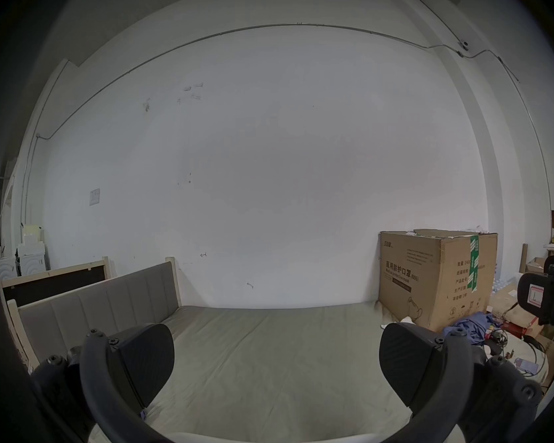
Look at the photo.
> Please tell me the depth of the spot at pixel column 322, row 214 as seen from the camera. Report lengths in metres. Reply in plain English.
The picture puts the spot at pixel column 322, row 214 at a depth of 1.220m.
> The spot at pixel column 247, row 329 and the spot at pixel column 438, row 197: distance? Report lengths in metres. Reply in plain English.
The estimated distance from the spot at pixel column 438, row 197 to the spot at pixel column 247, row 329 is 1.703m.
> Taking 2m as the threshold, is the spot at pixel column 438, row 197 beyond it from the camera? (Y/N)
N
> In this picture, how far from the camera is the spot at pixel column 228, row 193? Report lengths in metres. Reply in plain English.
In camera coordinates, the spot at pixel column 228, row 193 has a depth of 1.266m.
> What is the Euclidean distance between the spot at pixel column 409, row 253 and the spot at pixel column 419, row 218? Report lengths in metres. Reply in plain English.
The 3D distance between the spot at pixel column 409, row 253 and the spot at pixel column 419, row 218 comes to 0.551m.
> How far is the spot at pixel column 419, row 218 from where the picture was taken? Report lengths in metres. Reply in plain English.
The distance between the lens and the spot at pixel column 419, row 218 is 1.163m.
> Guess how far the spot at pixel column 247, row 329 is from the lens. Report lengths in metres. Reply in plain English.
The camera is separated from the spot at pixel column 247, row 329 by 0.921m.
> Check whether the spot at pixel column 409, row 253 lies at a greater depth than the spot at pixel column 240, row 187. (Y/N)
N
